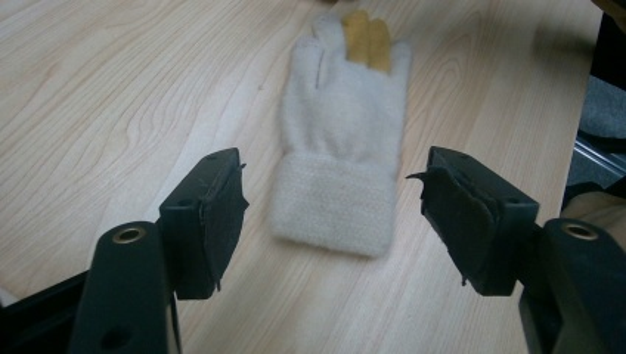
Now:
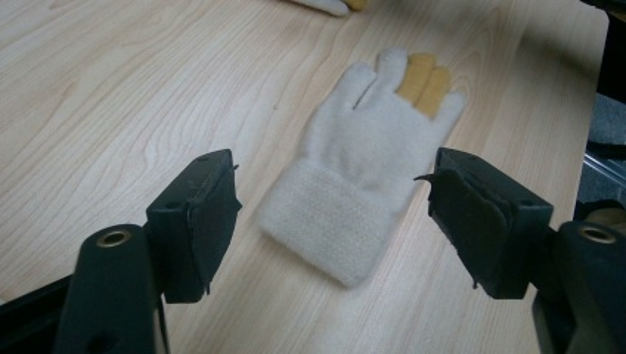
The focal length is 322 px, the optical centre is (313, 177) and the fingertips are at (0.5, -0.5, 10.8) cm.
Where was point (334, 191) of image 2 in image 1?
[332, 174]
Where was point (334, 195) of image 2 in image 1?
[334, 178]
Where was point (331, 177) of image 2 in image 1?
[324, 162]
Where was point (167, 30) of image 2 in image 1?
[152, 12]
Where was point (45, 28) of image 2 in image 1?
[29, 10]
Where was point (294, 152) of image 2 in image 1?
[277, 140]
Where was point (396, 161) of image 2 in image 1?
[376, 124]
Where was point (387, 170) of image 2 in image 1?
[372, 135]
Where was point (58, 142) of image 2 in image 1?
[40, 120]
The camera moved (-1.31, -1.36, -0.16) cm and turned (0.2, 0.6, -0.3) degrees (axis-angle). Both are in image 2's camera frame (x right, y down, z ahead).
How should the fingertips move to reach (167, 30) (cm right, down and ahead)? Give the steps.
Match in image 1: (152, 12)
Lens distortion: small
Without the rotation = (152, 12) rotated by (-0.2, -0.6, 0.3) degrees = (149, 12)
Shift in x = 149 - 167 = -18 px
Pixels from centre = 149 - 313 = -164 px
Depth = (focal length × move right - pixels from centre × move ahead) / shift = (322 × (-1.31) - (-164) × (-0.16)) / (-18) = (-421.82 - 26.24) / (-18) = -448.06 / (-18) = 24.9 cm
Right of the camera ≈ -11.4 cm
Down from the camera ≈ -11.5 cm
Offset = (right, down, depth) - fingertips = (-11.4, -11.5, 24.9) - (0.5, -0.5, 10.8) = (-11.9, -11.0, 14.1) cm
Between the fingers? no
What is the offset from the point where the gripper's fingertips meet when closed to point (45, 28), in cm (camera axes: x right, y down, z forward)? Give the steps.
Match in image 1: (29, 10)
Lens distortion: small
Without the rotation = (29, 10) rotated by (-0.2, -0.6, 0.3) degrees = (24, 8)
Shift in x = 24 - 45 = -21 px
Pixels from centre = 24 - 313 = -289 px
Depth = (focal length × move right - pixels from centre × move ahead) / shift = (322 × (-1.31) - (-289) × (-0.16)) / (-21) = (-421.82 - 46.24) / (-21) = -468.06 / (-21) = 22.3 cm
Right of the camera ≈ -18.8 cm
Down from the camera ≈ -10.4 cm
Offset = (right, down, depth) - fingertips = (-18.8, -10.4, 22.3) - (0.5, -0.5, 10.8) = (-19.3, -9.9, 11.5) cm
Between the fingers? no
